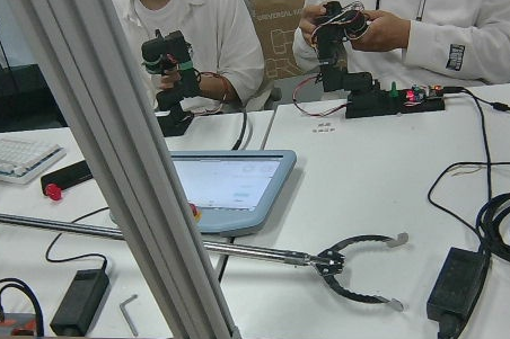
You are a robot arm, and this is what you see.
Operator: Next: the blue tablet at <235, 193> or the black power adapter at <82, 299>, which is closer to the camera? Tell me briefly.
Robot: Closer: the black power adapter
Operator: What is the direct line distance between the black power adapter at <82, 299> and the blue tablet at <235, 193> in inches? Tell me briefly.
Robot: About 11.4 inches.
